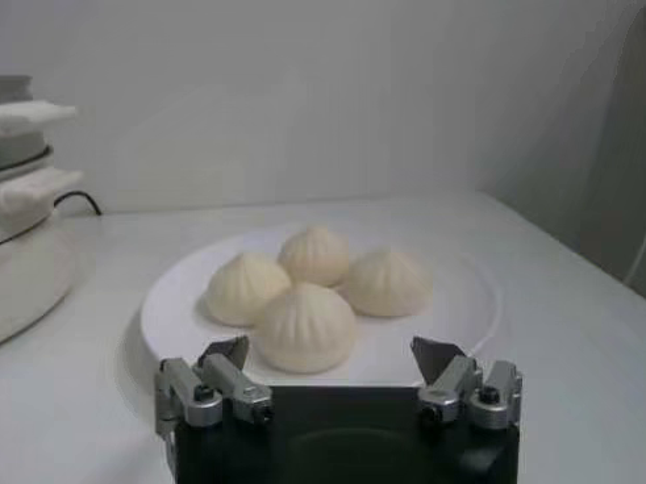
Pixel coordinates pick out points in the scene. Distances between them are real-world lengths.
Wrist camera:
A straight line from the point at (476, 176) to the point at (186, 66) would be 19.9 in long.
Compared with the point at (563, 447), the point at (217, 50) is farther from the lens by 14.7 in.
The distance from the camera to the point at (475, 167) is 29.1 in.
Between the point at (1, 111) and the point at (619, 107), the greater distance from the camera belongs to the point at (619, 107).
